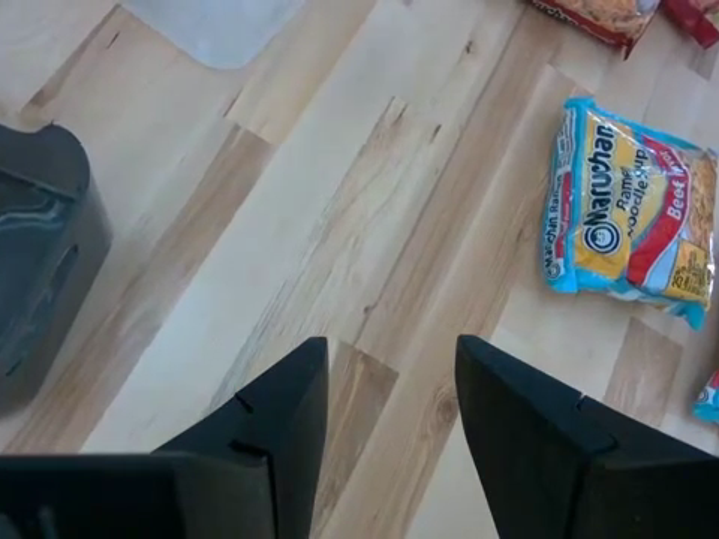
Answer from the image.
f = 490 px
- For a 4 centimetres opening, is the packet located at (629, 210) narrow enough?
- No
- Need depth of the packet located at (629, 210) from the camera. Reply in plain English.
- The distance between the lens and the packet located at (629, 210) is 30.4 centimetres.
